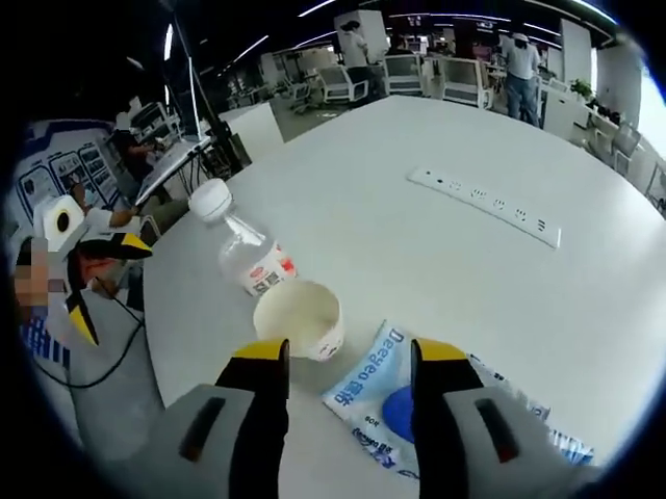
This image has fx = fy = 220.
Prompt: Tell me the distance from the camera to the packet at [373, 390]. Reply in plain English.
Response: The depth is 6.6 in.

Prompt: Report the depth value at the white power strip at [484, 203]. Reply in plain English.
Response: Roughly 11.7 in from the viewpoint.

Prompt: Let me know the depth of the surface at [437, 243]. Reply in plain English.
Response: 10.6 in, roughly.

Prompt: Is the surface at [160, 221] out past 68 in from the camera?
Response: no

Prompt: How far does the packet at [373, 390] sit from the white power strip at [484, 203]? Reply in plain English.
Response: I'd say 12.2 in.

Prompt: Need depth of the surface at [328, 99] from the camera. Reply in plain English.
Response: It's 105.7 in away.

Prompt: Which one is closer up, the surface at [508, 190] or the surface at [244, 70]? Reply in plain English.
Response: I'd say the surface at [508, 190].

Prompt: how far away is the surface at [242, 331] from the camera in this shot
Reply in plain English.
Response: Maybe 9.6 in.

